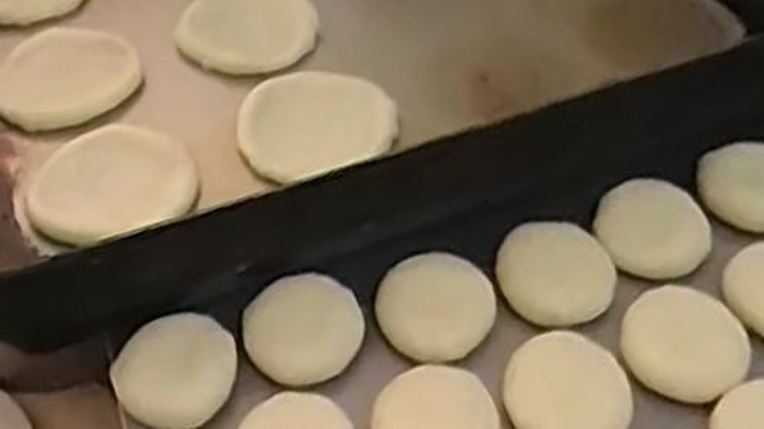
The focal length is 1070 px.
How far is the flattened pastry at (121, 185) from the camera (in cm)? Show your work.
Opposite edges: (25, 211), (193, 159)
Physical span: about 10.7 cm
Span in pixels = sqrt((193 - 25)^2 + (211 - 159)^2) = 176 px
Depth = focal length * physical span / span in pixels = 1070 * 10.7 / 176 = 65.1 cm
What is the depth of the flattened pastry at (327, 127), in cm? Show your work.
Opposite edges: (239, 150), (393, 100)
Physical span: about 10.5 cm
Span in pixels = sqrt((393 - 239)^2 + (150 - 100)^2) = 162 px
Depth = focal length * physical span / span in pixels = 1070 * 10.5 / 162 = 69.4 cm
